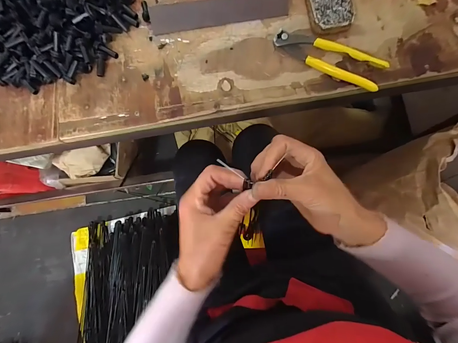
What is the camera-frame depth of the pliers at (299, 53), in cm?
36.3
